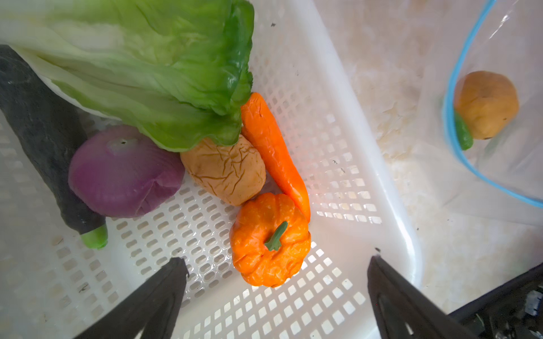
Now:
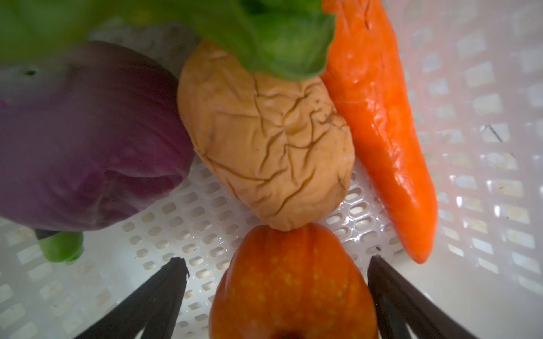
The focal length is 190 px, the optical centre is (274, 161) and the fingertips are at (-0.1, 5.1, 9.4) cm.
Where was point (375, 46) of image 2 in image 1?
[265, 123]
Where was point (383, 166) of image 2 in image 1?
[277, 172]
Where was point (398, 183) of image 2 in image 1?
[284, 178]
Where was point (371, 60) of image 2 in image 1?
[264, 128]
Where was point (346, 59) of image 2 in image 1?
[253, 128]
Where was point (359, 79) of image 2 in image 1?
[260, 136]
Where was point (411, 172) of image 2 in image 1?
[289, 173]
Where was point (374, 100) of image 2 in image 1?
[268, 144]
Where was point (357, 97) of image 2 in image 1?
[260, 143]
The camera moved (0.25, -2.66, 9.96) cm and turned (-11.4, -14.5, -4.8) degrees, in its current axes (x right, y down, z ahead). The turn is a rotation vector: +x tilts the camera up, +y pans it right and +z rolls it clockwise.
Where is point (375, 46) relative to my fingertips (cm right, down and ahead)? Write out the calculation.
In image 1: (265, 123)
Lens distortion: small
Corrected for the turn = (265, 123) rotated by (11.4, 14.5, 4.8) degrees = (320, 81)
Disparity in x = 320 - 375 = -55 px
Pixels from centre = 320 - 274 = 46 px
Depth = (focal length * move right - pixels from centre * move ahead) / disparity = (190 * 0.25 - 46 * 9.96) / (-55) = (47.5 - 458.16) / (-55) = -410.66 / (-55) = 7.5 cm
Right of the camera ≈ 4.0 cm
Down from the camera ≈ -4.2 cm
From the fingertips = (right, down, depth) - fingertips = (4.0, -4.2, 7.5) - (-0.1, 5.1, 9.4) = (4.1, -9.3, -1.9) cm
Between the fingers? no
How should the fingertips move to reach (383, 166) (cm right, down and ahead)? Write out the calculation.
In image 1: (277, 172)
Lens distortion: small
Corrected for the turn = (277, 172) rotated by (11.4, 14.5, 4.8) degrees = (327, 136)
Disparity in x = 327 - 383 = -56 px
Pixels from centre = 327 - 274 = 53 px
Depth = (focal length * move right - pixels from centre * move ahead) / disparity = (190 * 0.25 - 53 * 9.96) / (-56) = (47.5 - 527.88) / (-56) = -480.38 / (-56) = 8.6 cm
Right of the camera = (x - centre x) * depth / focal length = (383 - 274) * 8.6 / 190 = 4.9 cm
Down from the camera = (y - centre y) * depth / focal length = (166 - 161) * 8.6 / 190 = 0.2 cm
From the fingertips = (right, down, depth) - fingertips = (4.9, 0.2, 8.6) - (-0.1, 5.1, 9.4) = (5.0, -4.9, -0.8) cm
Between the fingers? no
